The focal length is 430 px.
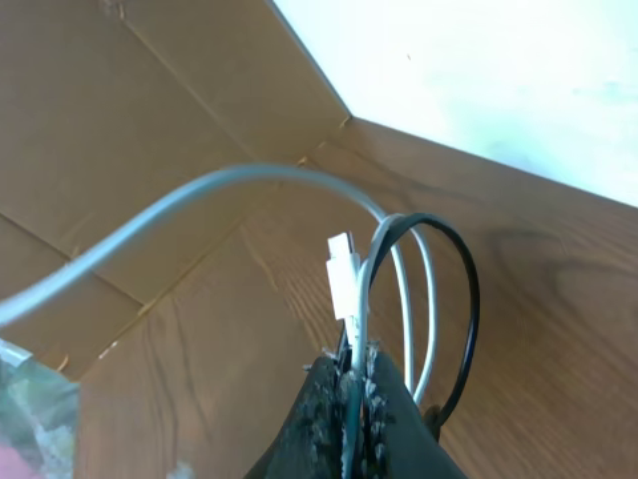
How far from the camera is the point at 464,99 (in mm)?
527

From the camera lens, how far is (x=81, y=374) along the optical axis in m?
0.937

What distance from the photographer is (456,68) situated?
0.491 metres

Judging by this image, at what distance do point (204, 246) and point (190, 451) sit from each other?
440mm

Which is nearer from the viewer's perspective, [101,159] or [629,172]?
[629,172]

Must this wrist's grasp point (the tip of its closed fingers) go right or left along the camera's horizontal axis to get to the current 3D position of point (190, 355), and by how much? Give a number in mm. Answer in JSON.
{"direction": "left", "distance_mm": 216}

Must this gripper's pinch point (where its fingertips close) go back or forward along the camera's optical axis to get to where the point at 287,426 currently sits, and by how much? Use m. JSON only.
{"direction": "back", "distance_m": 0.024}

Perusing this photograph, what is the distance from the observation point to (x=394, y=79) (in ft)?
2.101

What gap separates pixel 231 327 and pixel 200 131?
0.383 m

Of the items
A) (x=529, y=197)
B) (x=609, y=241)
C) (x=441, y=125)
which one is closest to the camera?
(x=609, y=241)

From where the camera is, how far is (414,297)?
520 mm

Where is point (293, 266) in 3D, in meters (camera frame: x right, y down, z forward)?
(-0.041, 0.044, 0.712)

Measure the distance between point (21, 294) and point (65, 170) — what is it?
255 mm

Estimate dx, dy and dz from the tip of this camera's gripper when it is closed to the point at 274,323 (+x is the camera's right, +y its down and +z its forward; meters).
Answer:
(-0.070, 0.091, 0.553)

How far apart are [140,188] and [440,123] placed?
56.4cm

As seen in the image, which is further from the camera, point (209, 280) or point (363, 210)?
point (209, 280)

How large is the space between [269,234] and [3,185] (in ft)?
1.484

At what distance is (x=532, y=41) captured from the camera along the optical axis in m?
0.367

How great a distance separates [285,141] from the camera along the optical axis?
90.6cm

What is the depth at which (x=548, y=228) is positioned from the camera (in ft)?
1.517

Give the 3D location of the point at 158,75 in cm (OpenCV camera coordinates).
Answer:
(-28.1, -29.0, 77.3)

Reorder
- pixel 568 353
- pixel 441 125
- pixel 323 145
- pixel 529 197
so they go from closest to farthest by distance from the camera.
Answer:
pixel 568 353, pixel 529 197, pixel 441 125, pixel 323 145

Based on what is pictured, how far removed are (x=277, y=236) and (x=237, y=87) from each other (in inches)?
11.62

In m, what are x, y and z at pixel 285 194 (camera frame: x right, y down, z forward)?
(-0.068, -0.092, 0.893)

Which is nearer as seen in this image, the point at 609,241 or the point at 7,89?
the point at 609,241

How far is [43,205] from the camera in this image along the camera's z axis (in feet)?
2.584

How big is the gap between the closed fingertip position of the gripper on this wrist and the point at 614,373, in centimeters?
35.0
